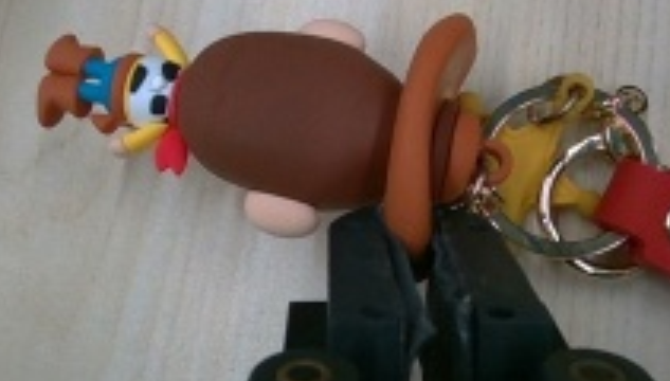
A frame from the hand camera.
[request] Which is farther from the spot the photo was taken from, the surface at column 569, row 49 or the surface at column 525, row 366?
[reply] The surface at column 569, row 49
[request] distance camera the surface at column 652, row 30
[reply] 0.119 m
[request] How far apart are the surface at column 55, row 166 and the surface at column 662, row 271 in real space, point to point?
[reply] 0.110 m
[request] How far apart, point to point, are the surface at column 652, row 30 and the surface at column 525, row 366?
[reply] 0.077 m
